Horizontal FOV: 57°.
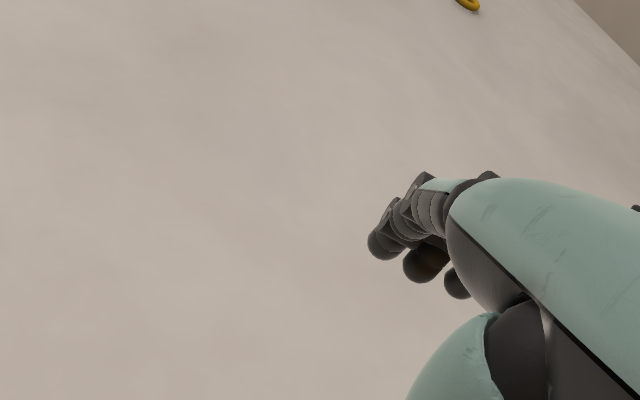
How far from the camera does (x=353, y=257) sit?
1.672 ft

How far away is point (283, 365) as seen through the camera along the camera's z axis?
40.2 cm

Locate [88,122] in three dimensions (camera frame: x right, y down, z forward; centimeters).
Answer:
(-18.0, -6.0, 45.8)

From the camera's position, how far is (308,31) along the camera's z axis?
74.6cm

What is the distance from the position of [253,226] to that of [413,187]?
300 mm

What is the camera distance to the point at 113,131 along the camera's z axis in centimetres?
46.5

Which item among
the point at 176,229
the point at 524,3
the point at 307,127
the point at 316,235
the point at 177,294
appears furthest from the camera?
the point at 524,3

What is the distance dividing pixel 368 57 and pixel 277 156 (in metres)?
0.298

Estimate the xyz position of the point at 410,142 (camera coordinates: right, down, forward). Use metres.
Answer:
(0.106, -0.067, 0.691)

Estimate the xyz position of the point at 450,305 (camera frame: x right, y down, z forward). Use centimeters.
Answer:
(11.8, 9.5, 53.3)

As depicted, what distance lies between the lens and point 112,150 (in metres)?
0.451

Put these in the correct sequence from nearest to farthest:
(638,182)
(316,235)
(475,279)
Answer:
(475,279), (316,235), (638,182)

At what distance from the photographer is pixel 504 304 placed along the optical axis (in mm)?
97

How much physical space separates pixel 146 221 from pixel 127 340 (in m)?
0.096

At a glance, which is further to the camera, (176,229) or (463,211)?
(176,229)

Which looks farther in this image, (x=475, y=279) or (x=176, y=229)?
(x=176, y=229)

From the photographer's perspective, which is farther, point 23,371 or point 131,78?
point 131,78

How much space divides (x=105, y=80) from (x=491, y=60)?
0.724 m

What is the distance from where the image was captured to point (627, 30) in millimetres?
2220

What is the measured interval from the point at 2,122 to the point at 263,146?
0.216 meters

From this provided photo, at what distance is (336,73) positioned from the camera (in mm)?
711

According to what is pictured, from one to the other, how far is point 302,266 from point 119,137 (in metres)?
0.177

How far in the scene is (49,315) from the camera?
1.127 feet
